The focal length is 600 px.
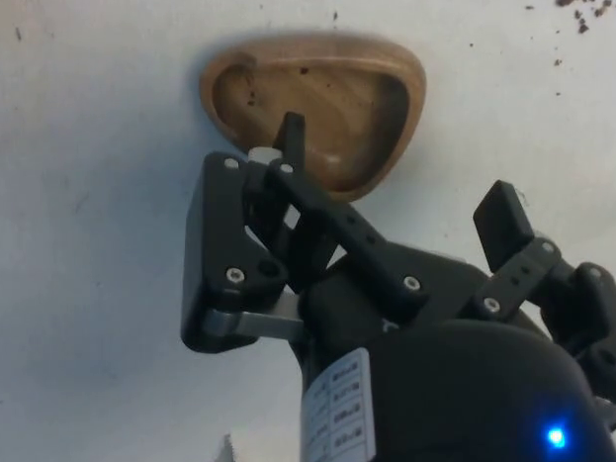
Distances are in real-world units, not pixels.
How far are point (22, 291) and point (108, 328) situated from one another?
0.051 m

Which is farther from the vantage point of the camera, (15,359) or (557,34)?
(15,359)

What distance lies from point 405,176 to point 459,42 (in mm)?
72

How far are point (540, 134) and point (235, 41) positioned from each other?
0.159 m

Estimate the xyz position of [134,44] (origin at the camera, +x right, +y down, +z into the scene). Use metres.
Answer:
(-0.072, -0.077, 0.254)

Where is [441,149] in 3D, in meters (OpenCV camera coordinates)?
(0.068, -0.041, 0.306)

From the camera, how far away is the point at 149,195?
300 millimetres

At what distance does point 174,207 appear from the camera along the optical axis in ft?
1.006

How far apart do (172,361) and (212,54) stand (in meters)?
0.202

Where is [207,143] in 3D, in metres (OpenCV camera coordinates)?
(-0.048, -0.041, 0.286)

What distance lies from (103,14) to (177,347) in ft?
0.663

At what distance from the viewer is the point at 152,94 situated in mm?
268

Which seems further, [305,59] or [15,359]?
[15,359]

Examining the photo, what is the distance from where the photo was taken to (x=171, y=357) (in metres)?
0.376

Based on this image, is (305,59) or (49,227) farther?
(49,227)

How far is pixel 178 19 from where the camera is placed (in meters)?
0.250

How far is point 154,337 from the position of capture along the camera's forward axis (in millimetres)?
363

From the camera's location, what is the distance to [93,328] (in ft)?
1.153

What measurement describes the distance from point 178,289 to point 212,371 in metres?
0.076

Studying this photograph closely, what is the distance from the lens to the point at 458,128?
0.299 m

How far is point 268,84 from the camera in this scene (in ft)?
0.868
